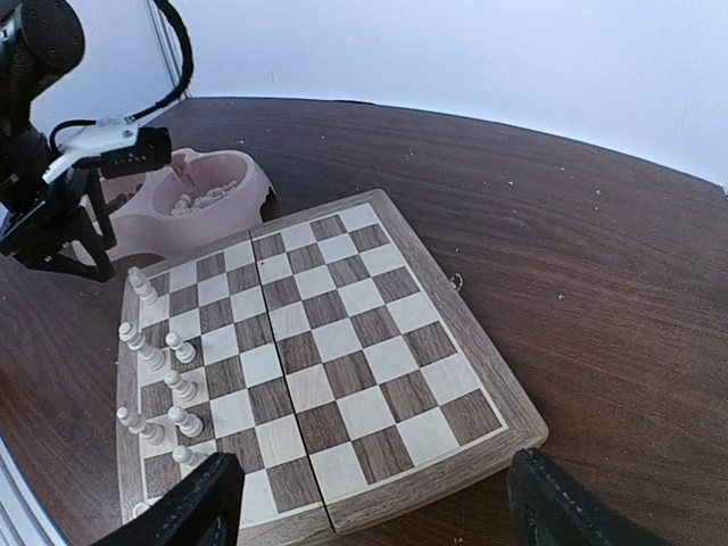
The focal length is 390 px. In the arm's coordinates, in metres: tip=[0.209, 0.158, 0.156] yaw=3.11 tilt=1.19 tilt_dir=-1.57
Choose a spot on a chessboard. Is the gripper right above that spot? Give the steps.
Chessboard: at (362, 398)
Where the gripper would land: (399, 530)
Error right in the image ≈ -0.020 m
Error up in the image ≈ 0.084 m
Image right, in the arm's axes = (cos(yaw), sin(yaw)) = (cos(3.11), sin(3.11)) = (-1.000, 0.032)
Image up, in the arm's axes = (-sin(yaw), cos(yaw)) = (-0.032, -1.000)
Move = error right * image right + error up * image up = -0.020 * (-1.000, 0.032) + 0.084 * (-0.032, -1.000) = (0.017, -0.085) m
New position = tip + move = (0.209, 0.158) + (0.017, -0.085) = (0.226, 0.073) m
Length of the move = sqrt(0.017^2 + (-0.085)^2) = 0.087 m
Lined up (within 0.02 m)? 0.087 >= 0.02, so no
